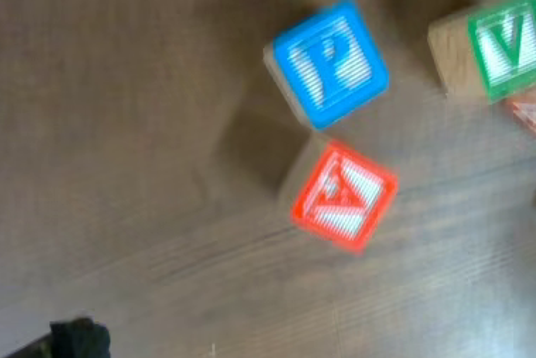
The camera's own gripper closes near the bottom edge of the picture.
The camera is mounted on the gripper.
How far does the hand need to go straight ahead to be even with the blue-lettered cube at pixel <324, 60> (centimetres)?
8.2 centimetres
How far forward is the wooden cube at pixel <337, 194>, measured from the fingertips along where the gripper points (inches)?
2.8 inches
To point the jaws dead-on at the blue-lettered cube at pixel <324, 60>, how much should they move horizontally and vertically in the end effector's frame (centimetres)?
Left by 0.2 centimetres; up by 4.1 centimetres
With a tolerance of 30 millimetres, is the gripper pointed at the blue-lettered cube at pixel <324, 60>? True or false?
False
